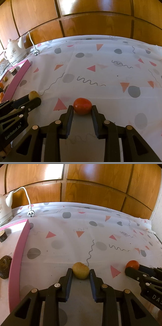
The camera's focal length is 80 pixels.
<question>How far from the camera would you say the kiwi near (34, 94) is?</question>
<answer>Its depth is about 13.9 centimetres.</answer>
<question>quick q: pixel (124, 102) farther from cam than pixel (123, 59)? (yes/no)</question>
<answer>no</answer>
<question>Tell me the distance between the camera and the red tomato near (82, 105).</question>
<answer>Approximately 10.7 centimetres.</answer>
